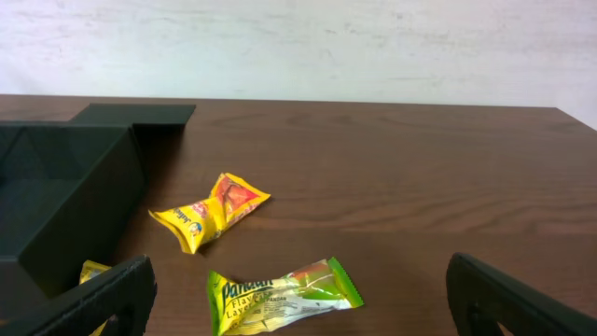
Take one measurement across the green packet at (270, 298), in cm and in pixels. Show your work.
Real span ~ 11.6 cm
Opposite edges: (210, 305), (356, 289)
Apparent span = sqrt((356 - 210)**2 + (305 - 289)**2) = 147 px
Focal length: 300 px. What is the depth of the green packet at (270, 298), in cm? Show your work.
Distance = focal length * real span / apparent span = 300 * 11.6 / 147 = 23.7 cm
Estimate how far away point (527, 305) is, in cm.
6.3
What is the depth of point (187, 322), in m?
0.24
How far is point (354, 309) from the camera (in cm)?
25.4
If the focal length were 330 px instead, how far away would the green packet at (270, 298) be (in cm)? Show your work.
Distance = focal length * real span / apparent span = 330 * 11.6 / 147 = 26.0 cm
